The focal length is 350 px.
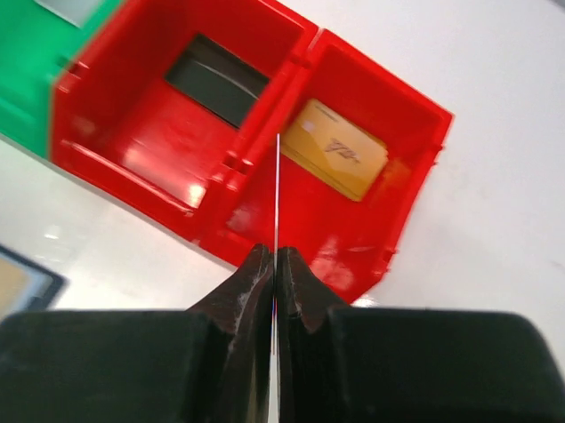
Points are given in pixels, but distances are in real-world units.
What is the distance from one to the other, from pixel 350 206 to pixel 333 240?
0.115ft

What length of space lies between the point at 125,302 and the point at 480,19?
1.515 ft

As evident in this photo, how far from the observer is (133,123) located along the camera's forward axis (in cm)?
28.8

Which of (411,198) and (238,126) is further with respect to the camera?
(238,126)

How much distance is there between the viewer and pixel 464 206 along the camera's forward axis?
347 millimetres

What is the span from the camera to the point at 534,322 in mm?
343

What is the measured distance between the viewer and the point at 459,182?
34.9 centimetres

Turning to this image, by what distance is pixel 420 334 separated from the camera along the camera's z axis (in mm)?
32

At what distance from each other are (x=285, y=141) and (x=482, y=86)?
0.234 meters

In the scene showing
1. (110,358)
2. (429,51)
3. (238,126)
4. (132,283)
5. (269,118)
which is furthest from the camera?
(429,51)

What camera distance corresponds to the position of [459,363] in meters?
0.030

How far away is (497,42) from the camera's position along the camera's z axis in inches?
15.19

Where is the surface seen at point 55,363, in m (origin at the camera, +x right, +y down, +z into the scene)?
(-0.020, 0.013, 0.030)

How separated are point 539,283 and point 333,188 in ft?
0.774

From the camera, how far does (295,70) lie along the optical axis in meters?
0.243

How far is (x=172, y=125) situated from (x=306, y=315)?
0.259m

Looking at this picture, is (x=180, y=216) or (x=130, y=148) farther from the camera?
(x=130, y=148)

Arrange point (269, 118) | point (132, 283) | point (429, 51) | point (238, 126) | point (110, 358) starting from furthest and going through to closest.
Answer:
point (429, 51)
point (238, 126)
point (132, 283)
point (269, 118)
point (110, 358)

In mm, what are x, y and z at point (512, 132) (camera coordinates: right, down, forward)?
(248, -85, 372)

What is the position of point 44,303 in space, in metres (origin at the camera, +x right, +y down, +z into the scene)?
(-0.177, 0.068, 0.256)

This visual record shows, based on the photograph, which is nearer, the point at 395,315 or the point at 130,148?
the point at 395,315

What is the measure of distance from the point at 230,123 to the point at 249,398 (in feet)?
0.871

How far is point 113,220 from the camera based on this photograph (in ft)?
0.913
